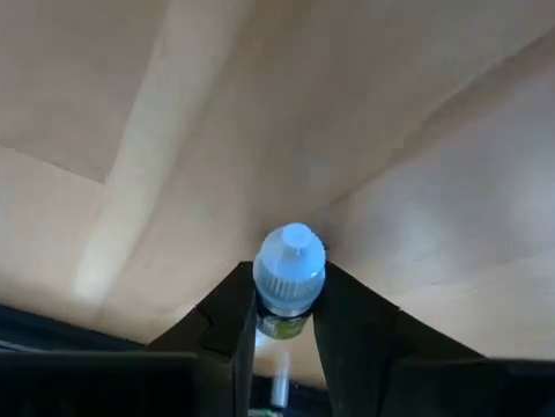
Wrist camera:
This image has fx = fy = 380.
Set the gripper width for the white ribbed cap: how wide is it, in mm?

16 mm

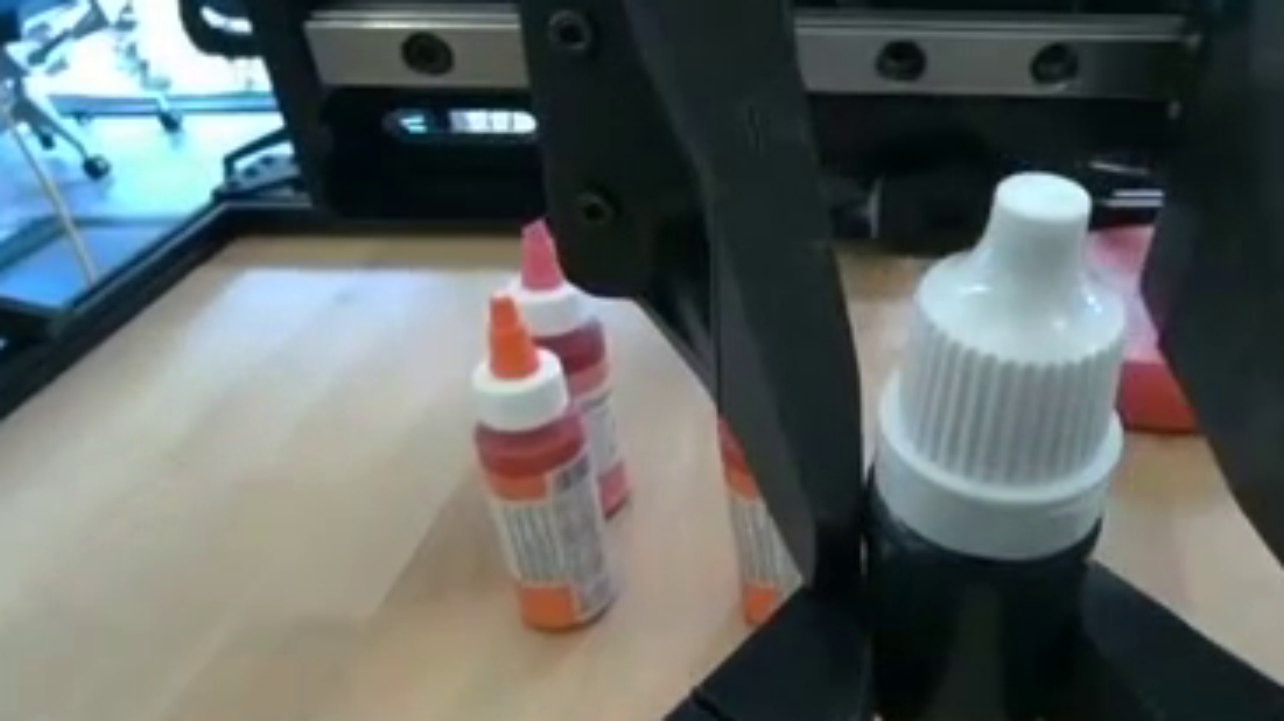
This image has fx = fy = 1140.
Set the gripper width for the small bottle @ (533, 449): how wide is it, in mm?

31 mm

